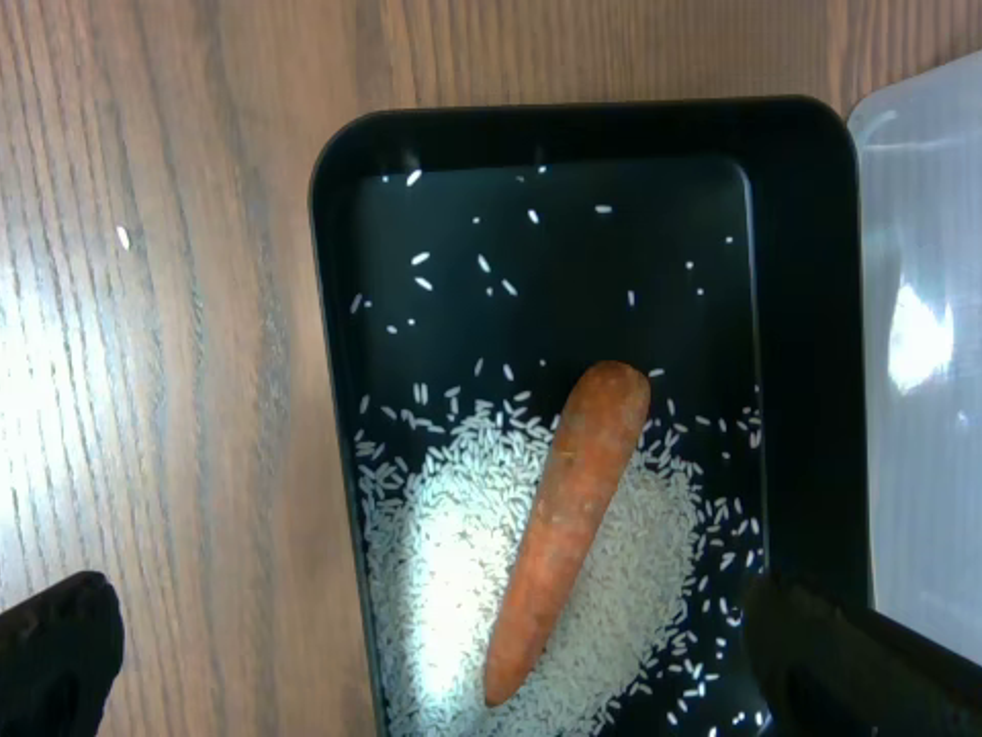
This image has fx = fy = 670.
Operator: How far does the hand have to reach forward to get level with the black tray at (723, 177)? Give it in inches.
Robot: 7.6 in
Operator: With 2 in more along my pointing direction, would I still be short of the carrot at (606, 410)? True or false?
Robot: True
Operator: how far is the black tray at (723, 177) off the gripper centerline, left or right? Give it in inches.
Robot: Right: 4.6 in
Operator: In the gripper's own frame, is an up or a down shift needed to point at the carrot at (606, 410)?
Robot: Down
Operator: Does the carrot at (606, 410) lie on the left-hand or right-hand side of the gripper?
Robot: Right
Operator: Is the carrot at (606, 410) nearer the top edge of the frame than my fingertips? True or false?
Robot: True
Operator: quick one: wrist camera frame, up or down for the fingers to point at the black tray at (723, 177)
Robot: Up
